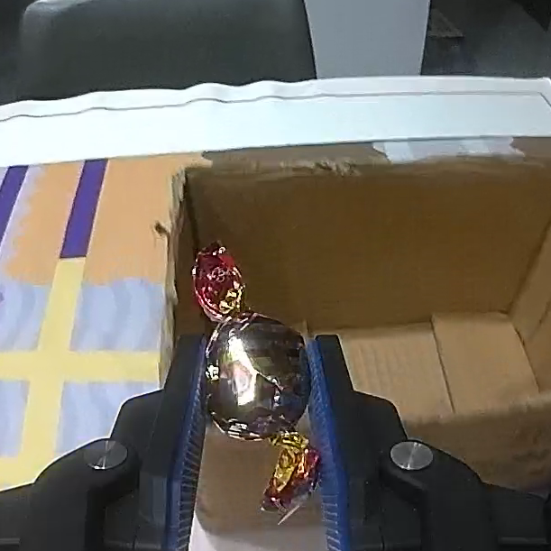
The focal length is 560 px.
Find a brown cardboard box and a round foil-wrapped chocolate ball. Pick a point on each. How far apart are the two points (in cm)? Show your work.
Brown cardboard box: at (491, 296), depth ≈ 36.3 cm
Round foil-wrapped chocolate ball: at (255, 377), depth ≈ 10.4 cm
Offset across the image ≈ 16.7 cm
Depth offset = 36.3 − 10.4 = 25.9 cm
Straight-line distance = √(offset across the image² + depth offset²) = √(16.7² + 25.9²) = 30.8 cm
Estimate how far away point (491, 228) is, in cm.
31.8
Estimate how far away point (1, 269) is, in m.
0.438
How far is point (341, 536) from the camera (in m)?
0.066
